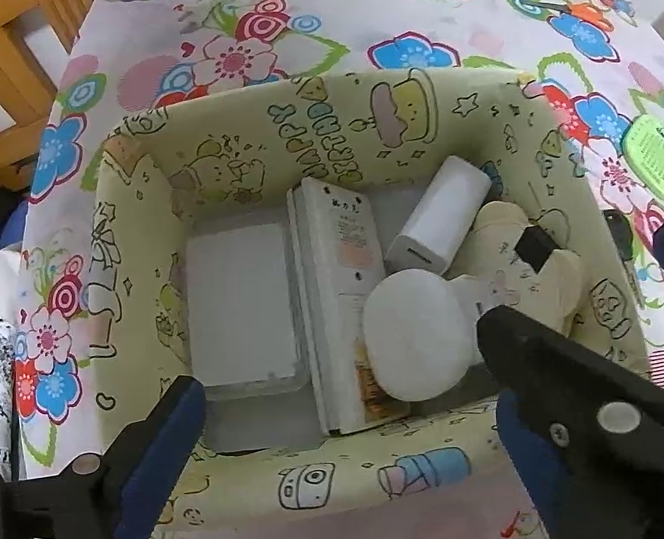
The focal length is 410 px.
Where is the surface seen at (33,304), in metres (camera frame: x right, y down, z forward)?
(-0.207, 0.023, 0.224)

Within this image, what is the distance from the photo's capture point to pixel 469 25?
0.31 m

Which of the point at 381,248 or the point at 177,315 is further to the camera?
the point at 381,248

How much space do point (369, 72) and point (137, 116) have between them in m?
0.10

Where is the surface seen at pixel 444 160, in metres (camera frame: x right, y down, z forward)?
(0.061, -0.059, 0.209)

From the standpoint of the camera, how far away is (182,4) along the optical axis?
0.33 m

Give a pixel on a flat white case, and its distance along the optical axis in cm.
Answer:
(242, 302), 18.6 cm

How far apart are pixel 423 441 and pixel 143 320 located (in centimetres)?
11.3

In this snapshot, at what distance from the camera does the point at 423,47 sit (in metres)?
0.30

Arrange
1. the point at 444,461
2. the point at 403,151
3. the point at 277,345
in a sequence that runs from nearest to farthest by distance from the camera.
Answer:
the point at 444,461
the point at 277,345
the point at 403,151

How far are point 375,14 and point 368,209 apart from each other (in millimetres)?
221

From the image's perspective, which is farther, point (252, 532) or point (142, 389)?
point (252, 532)

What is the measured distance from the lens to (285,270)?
19.0cm

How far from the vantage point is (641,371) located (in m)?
0.11

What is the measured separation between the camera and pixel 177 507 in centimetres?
10.0

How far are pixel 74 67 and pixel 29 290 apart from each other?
0.753ft

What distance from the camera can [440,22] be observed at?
311mm

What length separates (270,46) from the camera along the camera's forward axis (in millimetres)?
297

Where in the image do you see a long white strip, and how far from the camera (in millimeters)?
(338, 299), 179 millimeters

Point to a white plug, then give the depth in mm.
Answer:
[440,217], 181 mm
